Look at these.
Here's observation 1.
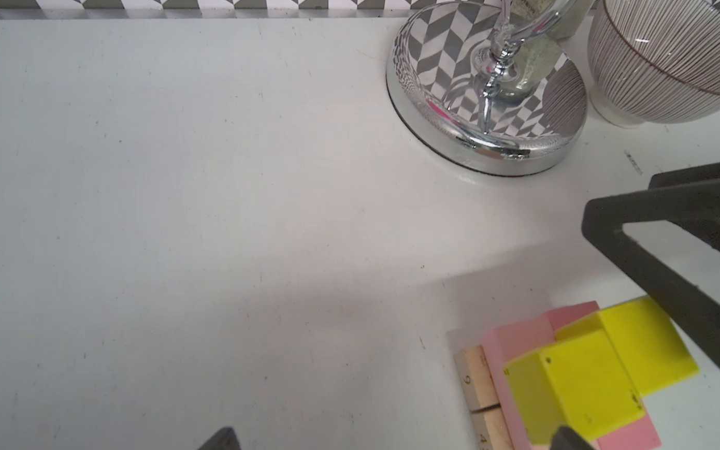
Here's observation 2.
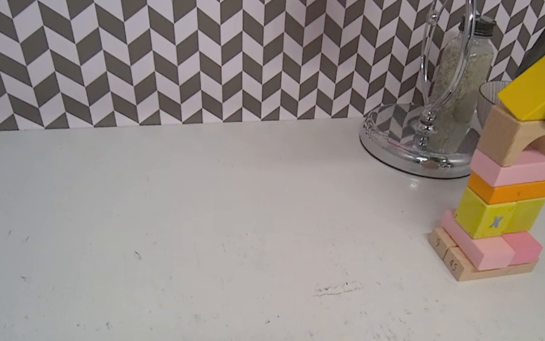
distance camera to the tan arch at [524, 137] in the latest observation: 29.4 cm.
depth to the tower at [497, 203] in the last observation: 31.7 cm.
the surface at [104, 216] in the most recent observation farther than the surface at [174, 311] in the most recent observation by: 8.7 cm.
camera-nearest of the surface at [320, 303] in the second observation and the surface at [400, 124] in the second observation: The surface at [320, 303] in the second observation.
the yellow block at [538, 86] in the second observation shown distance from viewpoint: 29.5 cm.
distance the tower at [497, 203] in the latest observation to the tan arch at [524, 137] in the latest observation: 5.0 cm.
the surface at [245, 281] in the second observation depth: 31.1 cm.
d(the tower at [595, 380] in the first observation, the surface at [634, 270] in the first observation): 4.3 cm.
